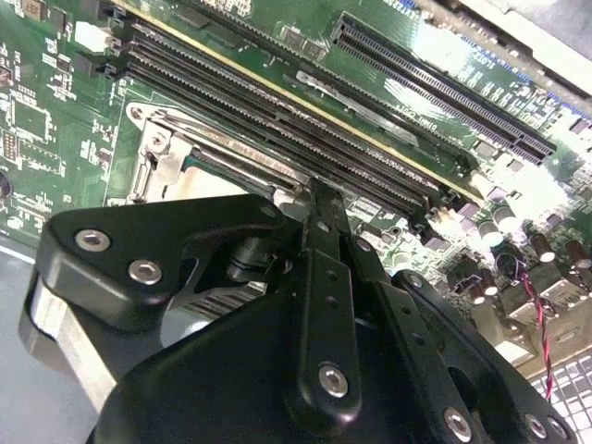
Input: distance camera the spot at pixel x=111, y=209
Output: 8.1 cm.
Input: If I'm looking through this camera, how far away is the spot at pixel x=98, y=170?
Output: 17.7 cm.
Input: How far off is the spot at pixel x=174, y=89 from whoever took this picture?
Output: 14.3 cm.
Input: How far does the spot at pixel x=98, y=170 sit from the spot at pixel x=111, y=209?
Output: 11.3 cm.
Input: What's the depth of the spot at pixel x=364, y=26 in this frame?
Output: 12.4 cm.
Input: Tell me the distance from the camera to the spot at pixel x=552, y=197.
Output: 15.3 cm.
